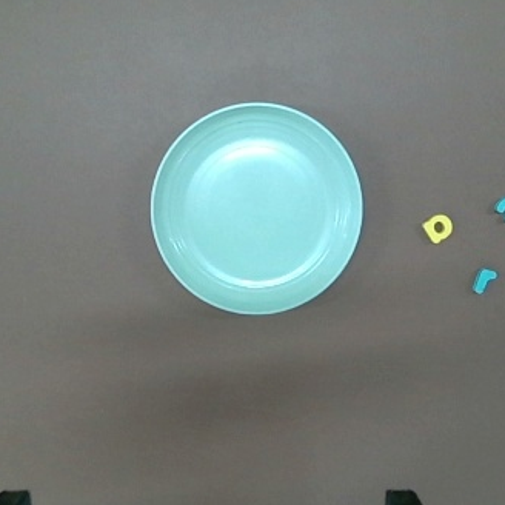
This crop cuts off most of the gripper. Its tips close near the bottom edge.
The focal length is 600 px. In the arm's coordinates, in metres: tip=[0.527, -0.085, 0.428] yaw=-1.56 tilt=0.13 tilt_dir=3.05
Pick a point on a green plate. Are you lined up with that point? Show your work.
Green plate: at (254, 197)
Spot straight below the gripper: (243, 248)
Offset right in the picture ≈ 0.012 m
Offset up in the picture ≈ 0.049 m
Picture right, in the arm's axes = (cos(yaw), sin(yaw)) = (cos(-1.56), sin(-1.56)) = (0.011, -1.000)
Picture up, in the arm's axes = (-sin(yaw), cos(yaw)) = (1.000, 0.011)
Move = offset right · picture right + offset up · picture up = 0.012 · (0.011, -1.000) + 0.049 · (1.000, 0.011) = (0.049, -0.011) m
Goal = tip + move = (0.527, -0.085) + (0.049, -0.011) = (0.576, -0.096) m
Distance to move = √(0.049² + (-0.011)²) = 0.050 m
Lined up (within 0.02 m)? 0.050 ≥ 0.02, so no
